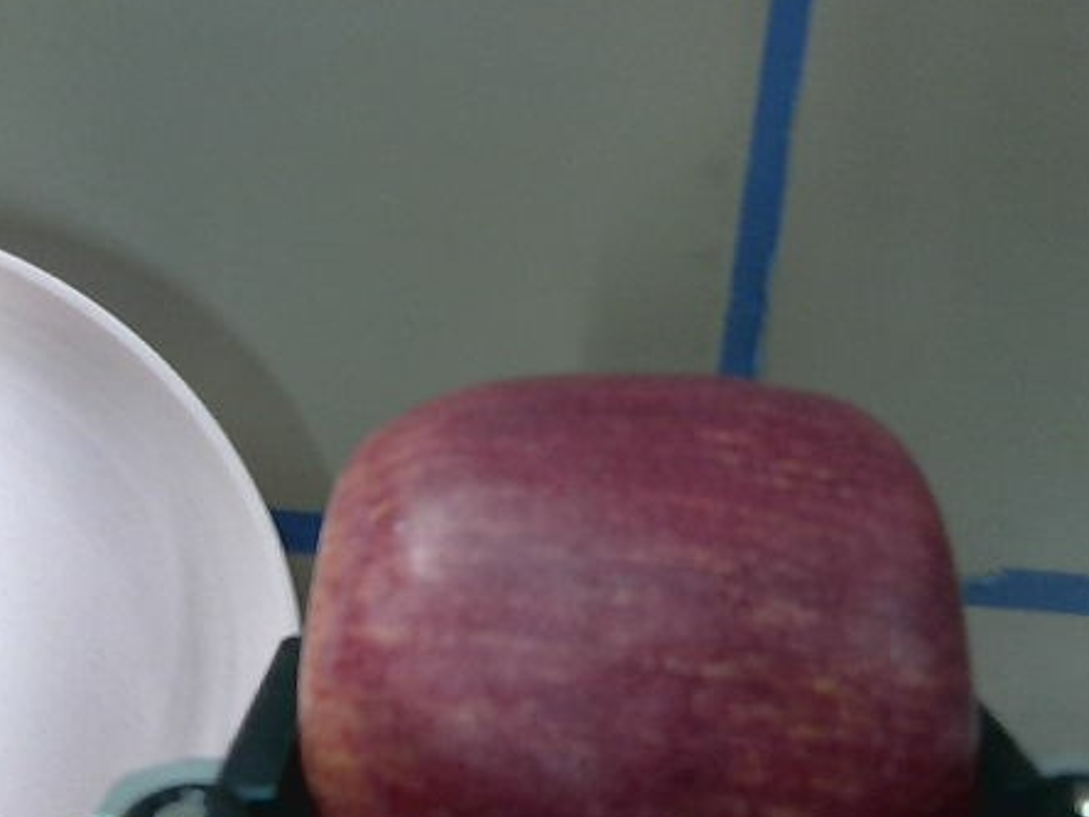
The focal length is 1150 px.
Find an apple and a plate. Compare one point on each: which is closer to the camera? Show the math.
Apple: pixel (636, 720), depth ≈ 10.1 cm
Plate: pixel (3, 592), depth ≈ 24.7 cm
Depths: 10.1 < 24.7
Closer to the camera: apple
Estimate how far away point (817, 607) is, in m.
0.105
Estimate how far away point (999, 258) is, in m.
0.266
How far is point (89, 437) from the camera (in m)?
0.240
